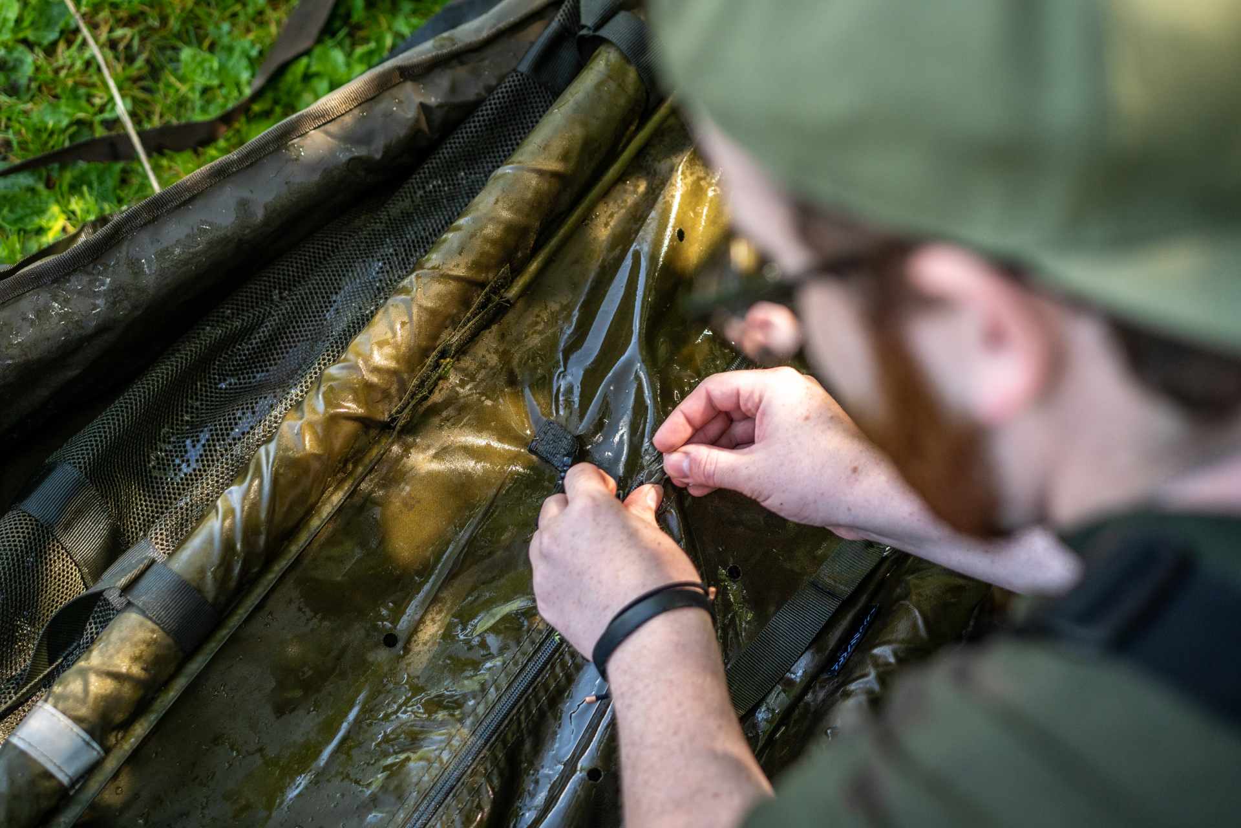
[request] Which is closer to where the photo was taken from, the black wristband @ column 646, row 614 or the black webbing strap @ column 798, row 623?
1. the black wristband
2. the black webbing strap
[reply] 1
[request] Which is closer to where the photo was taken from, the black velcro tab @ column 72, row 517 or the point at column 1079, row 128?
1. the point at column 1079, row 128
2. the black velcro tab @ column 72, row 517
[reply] 1
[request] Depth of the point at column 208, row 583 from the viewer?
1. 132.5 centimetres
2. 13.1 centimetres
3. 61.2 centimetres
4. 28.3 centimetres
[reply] 3
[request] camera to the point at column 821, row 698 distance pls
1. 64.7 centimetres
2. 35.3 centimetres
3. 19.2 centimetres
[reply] 1
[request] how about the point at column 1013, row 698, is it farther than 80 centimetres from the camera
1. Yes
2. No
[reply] 2
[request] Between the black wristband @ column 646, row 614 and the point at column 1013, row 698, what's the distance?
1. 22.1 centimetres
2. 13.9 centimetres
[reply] 1
